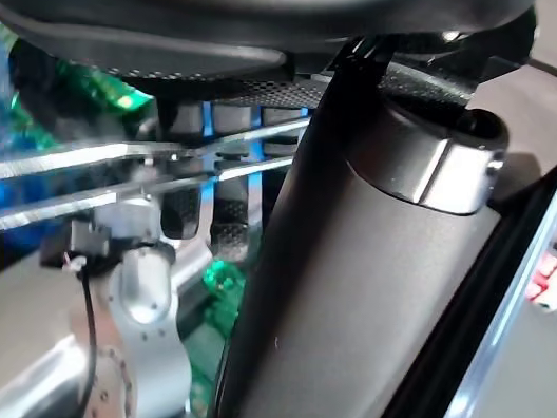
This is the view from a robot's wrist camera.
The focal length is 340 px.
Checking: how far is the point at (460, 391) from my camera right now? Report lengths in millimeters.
Approximately 500 mm.
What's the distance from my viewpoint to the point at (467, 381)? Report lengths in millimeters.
I'd say 506 mm.
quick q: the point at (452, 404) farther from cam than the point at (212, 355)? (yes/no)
No.
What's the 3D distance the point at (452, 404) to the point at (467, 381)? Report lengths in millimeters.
approx 41 mm
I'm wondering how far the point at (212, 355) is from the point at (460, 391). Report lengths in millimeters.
I'd say 445 mm.
